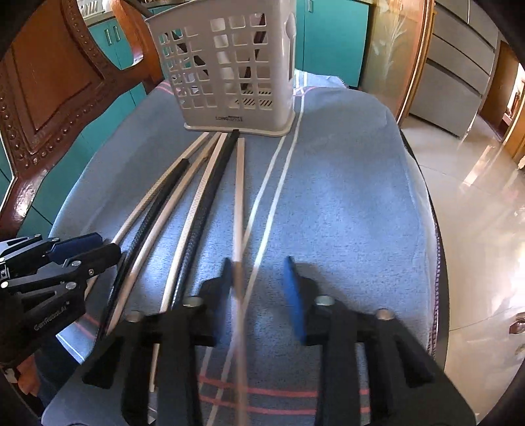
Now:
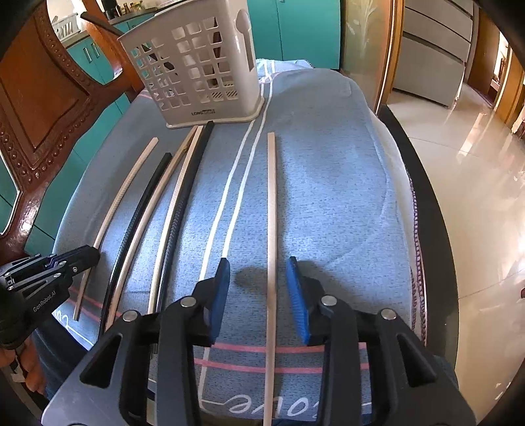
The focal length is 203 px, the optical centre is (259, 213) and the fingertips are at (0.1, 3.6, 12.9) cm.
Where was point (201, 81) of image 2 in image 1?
[232, 84]
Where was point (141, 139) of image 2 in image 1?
[156, 136]
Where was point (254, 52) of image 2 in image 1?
[294, 61]
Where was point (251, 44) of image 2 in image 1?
[293, 51]
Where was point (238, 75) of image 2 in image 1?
[277, 84]
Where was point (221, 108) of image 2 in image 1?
[250, 118]
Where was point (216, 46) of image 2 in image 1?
[258, 47]
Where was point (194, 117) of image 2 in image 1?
[218, 121]
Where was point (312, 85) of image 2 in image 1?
[349, 108]
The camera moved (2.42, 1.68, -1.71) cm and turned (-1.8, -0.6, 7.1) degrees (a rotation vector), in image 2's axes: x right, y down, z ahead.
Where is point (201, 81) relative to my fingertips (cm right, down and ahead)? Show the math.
Match in image 1: (232, 84)
Lens distortion: too large to triangulate
Depth ≈ 17.9 cm
Right of the camera ≈ -6.3 cm
Down from the camera ≈ -14.2 cm
From the fingertips = (right, down, depth) − fingertips = (-6.3, -14.2, 17.9) − (0.1, 3.6, 12.9) = (-6.4, -17.8, 5.0) cm
Between the fingers? no
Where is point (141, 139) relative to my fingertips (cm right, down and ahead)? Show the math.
Match in image 1: (156, 136)
Lens distortion: too large to triangulate
Depth ≈ 24.3 cm
Right of the camera ≈ -17.0 cm
Down from the camera ≈ -10.6 cm
From the fingertips = (right, down, depth) − fingertips = (-17.0, -10.6, 24.3) − (0.1, 3.6, 12.9) = (-17.1, -14.2, 11.4) cm
Between the fingers? no
